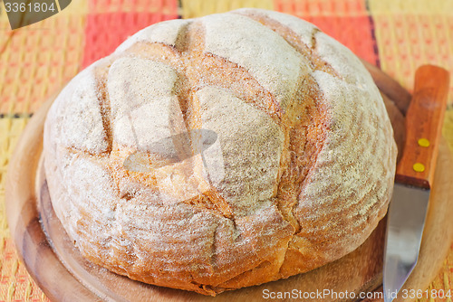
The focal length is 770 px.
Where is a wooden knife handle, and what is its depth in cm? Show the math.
Location: (424, 127)
Endpoints: (414, 185), (434, 66)
Size in pixels = sqrt((434 - 414)^2 + (185 - 66)^2) = 121 px
Physical size: about 9.1 cm
Distance from the camera = focal length * physical size / size in pixels = 770 * 9.1 / 121 = 57.9 cm
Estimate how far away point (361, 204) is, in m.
0.495
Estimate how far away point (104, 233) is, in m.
0.482
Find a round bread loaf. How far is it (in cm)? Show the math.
Location: (220, 153)
Endpoints: (46, 172), (391, 134)
Size in pixels = sqrt((391 - 46)^2 + (172 - 134)^2) = 347 px
Physical size: about 22.0 cm
Distance from the camera = focal length * physical size / size in pixels = 770 * 22.0 / 347 = 48.8 cm
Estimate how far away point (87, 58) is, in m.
0.696
